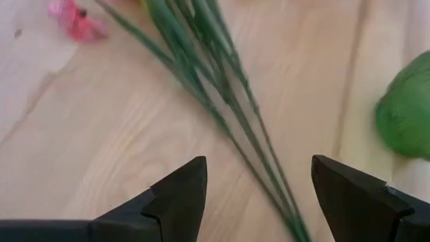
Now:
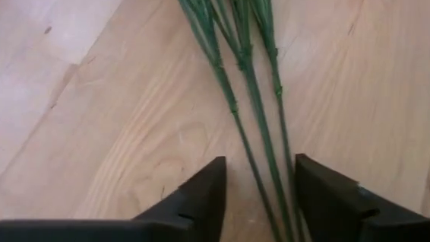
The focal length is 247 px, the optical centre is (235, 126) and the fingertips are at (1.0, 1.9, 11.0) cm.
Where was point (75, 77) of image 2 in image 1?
[54, 85]
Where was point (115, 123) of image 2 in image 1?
[101, 129]
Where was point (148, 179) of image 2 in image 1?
[136, 178]
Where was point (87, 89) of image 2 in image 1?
[69, 97]
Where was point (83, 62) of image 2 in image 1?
[62, 72]
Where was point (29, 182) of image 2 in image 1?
[8, 183]
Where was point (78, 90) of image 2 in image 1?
[59, 98]
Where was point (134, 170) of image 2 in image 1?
[122, 170]
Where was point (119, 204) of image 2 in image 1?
[108, 200]
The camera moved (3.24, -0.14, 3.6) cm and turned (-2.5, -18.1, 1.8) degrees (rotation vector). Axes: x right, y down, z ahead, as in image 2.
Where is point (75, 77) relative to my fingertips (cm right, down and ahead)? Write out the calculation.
Same point in image 1: (54, 85)
Lens distortion: small
Corrected for the turn = (54, 85) rotated by (2.5, 18.1, -1.8) degrees = (152, 85)
Disparity in x = 152 - 75 = 77 px
Pixels from centre = 152 - 235 = -83 px
Depth = (focal length * move right - pixels from centre * move ahead) / disparity = (247 * 3.24 - (-83) * 3.6) / 77 = (800.28 - (-298.8)) / 77 = 1099.08 / 77 = 14.3 cm
Right of the camera ~ -9.4 cm
Down from the camera ~ -2.9 cm
From the fingertips = (right, down, depth) - fingertips = (-9.4, -2.9, 14.3) - (1.0, 1.9, 11.0) = (-10.4, -4.8, 3.3) cm
Between the fingers? no
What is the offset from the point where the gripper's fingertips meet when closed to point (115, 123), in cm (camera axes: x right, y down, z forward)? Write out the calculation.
Same point in image 1: (101, 129)
Lens distortion: small
Corrected for the turn = (101, 129) rotated by (2.5, 18.1, -1.8) degrees = (190, 121)
Disparity in x = 190 - 115 = 75 px
Pixels from centre = 190 - 235 = -45 px
Depth = (focal length * move right - pixels from centre * move ahead) / disparity = (247 * 3.24 - (-45) * 3.6) / 75 = (800.28 - (-162)) / 75 = 962.28 / 75 = 12.8 cm
Right of the camera = (x - centre x) * depth / focal length = (115 - 235) * 12.8 / 247 = -6.2 cm
Down from the camera = (y - centre y) * depth / focal length = (123 - 126) * 12.8 / 247 = -0.2 cm
From the fingertips = (right, down, depth) - fingertips = (-6.2, -0.2, 12.8) - (1.0, 1.9, 11.0) = (-7.2, -2.1, 1.8) cm
Between the fingers? no
